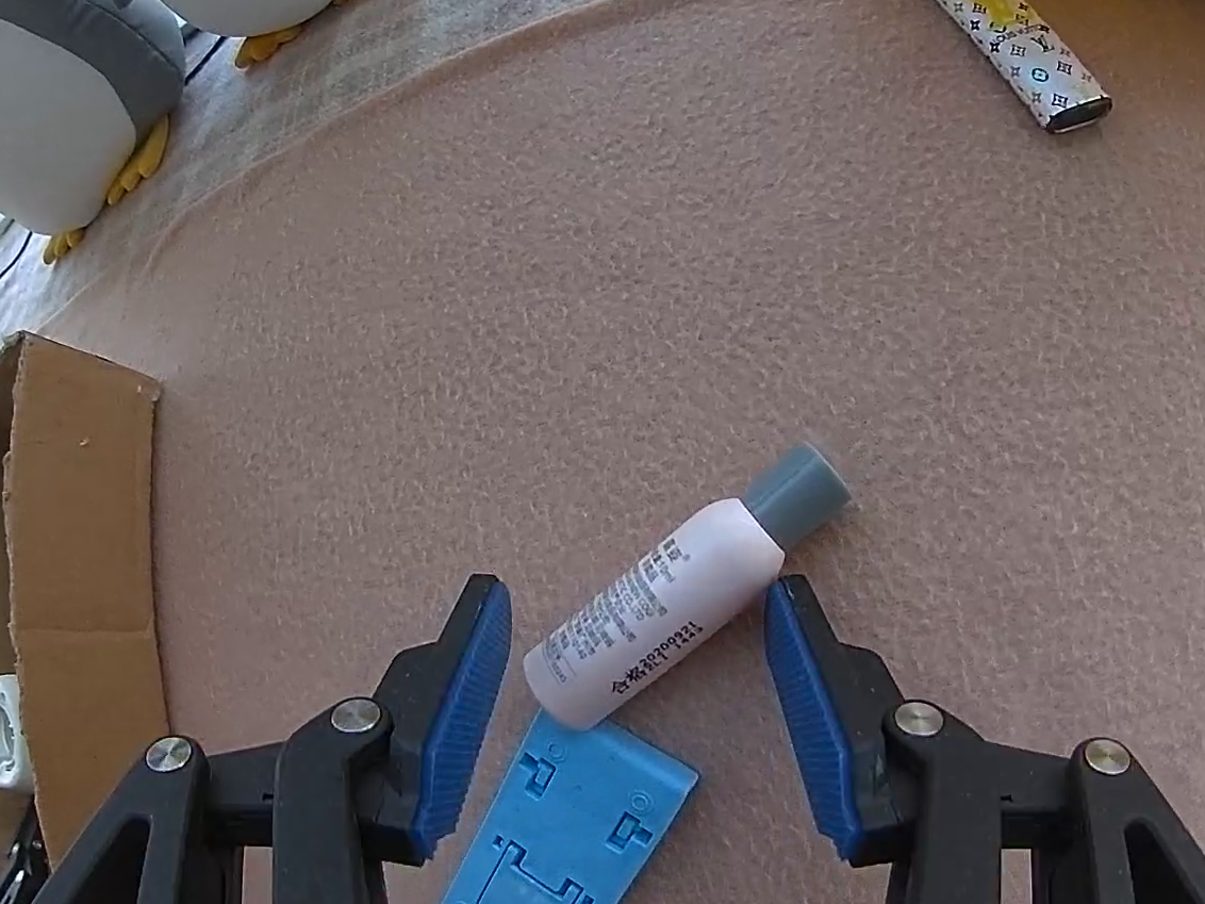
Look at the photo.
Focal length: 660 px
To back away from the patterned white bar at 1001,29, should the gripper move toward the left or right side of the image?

left

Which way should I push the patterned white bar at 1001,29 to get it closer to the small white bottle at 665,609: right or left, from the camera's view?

left

